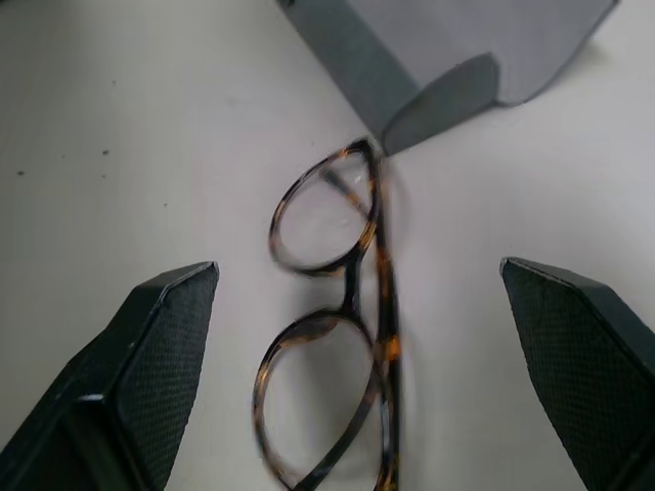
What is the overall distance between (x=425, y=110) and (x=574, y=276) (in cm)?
10.9

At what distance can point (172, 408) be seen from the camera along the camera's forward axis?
72 mm

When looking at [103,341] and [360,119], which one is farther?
[360,119]

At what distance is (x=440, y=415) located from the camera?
0.119 meters

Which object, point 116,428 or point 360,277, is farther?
point 360,277

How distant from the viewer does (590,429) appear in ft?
0.223

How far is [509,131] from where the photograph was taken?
0.580ft

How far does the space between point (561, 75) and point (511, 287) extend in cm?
14.7

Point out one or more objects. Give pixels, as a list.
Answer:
- glasses (342,327)
- case (462,71)

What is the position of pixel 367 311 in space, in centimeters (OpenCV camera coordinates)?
(1.6, 2.3, 14.0)

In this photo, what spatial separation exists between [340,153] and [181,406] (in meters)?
0.128

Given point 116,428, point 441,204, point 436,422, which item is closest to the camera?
point 116,428

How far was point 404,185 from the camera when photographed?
16.6cm

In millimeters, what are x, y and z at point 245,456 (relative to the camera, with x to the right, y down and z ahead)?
(-23, 63, 120)

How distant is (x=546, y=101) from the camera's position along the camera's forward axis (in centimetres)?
18.3

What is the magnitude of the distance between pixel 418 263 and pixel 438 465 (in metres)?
0.065

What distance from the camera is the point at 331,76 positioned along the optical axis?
200mm

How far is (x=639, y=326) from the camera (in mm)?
64
